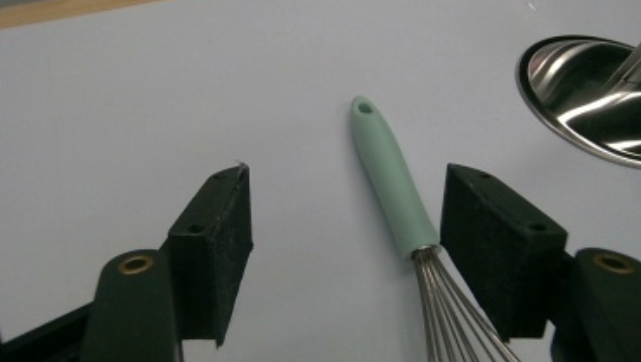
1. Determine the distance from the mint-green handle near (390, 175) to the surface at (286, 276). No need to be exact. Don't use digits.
three inches
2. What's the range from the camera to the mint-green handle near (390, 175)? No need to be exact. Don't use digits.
nine inches
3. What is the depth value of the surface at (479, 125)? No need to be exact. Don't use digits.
eleven inches
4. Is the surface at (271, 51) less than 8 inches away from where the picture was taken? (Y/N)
N
